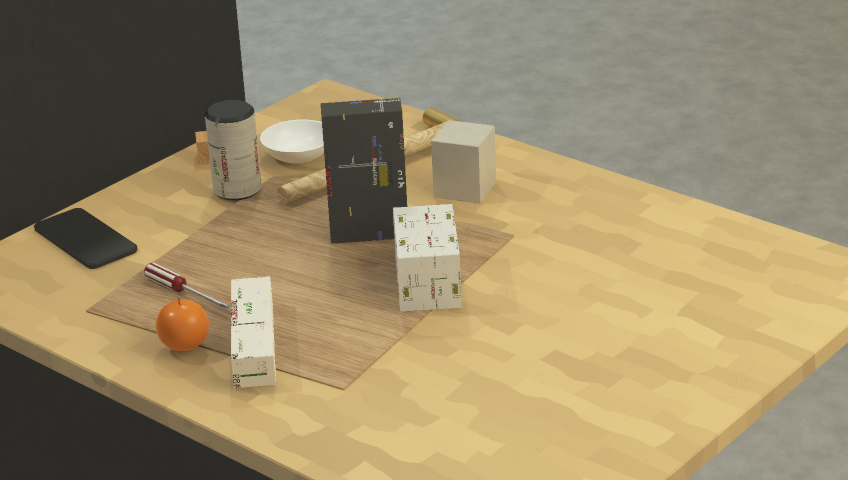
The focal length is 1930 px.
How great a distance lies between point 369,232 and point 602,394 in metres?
0.457

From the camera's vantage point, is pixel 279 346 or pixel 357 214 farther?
pixel 357 214

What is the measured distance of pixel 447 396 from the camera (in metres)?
2.165

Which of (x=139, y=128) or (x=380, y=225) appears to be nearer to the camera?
(x=380, y=225)

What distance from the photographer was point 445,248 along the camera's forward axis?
2.304 metres

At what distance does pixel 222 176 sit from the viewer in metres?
2.579

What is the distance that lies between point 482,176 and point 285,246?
0.926 ft

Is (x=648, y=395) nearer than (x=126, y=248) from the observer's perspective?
Yes

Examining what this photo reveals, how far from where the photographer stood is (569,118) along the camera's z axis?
4781mm

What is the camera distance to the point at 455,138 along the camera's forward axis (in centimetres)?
254.7

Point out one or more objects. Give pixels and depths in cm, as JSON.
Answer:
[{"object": "phone", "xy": [85, 238], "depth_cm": 250.9}, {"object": "screwdriver", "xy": [174, 282], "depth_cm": 237.9}]

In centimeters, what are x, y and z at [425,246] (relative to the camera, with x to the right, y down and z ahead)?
(0.2, 0.8, 231.1)

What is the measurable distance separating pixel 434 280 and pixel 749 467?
4.445 ft

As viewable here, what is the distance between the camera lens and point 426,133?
269.7cm

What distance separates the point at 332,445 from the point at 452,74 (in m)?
3.029

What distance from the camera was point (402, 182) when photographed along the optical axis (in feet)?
8.024

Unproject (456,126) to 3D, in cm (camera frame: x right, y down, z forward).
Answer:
(4.3, -15.2, 257.9)

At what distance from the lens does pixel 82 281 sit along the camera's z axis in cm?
242.8
